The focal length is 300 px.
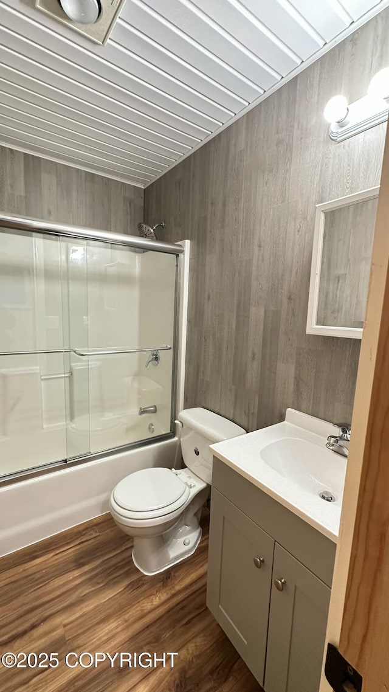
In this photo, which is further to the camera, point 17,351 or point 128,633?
point 17,351

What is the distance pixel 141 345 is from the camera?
237cm

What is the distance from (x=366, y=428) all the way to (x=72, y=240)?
1.86m

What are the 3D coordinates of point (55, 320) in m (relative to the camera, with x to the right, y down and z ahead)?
(-1.06, -0.20, 2.26)

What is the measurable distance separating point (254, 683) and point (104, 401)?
1791mm

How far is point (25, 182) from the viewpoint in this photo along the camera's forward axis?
79.9 inches

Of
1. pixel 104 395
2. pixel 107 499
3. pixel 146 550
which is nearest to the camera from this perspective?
pixel 146 550

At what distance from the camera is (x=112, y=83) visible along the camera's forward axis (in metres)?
1.41

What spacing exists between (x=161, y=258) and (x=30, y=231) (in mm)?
872

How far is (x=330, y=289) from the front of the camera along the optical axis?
1.22 meters

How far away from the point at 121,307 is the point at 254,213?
1.30 metres

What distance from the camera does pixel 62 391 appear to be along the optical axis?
2.30 m

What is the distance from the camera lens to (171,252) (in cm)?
210

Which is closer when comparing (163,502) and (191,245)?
(163,502)

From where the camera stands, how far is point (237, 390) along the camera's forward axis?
1.73 meters

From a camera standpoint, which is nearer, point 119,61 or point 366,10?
point 366,10

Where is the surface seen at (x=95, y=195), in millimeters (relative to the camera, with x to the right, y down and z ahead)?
(-770, -1172, 2311)

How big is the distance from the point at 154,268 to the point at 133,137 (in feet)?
2.71

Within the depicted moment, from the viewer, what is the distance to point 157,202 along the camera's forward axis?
237cm

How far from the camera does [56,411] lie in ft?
7.61

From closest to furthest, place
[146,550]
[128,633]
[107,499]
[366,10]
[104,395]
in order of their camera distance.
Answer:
[366,10], [128,633], [146,550], [107,499], [104,395]

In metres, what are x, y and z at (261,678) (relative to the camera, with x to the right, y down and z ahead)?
(0.22, 1.12, 1.00)

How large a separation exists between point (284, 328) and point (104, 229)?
175 cm
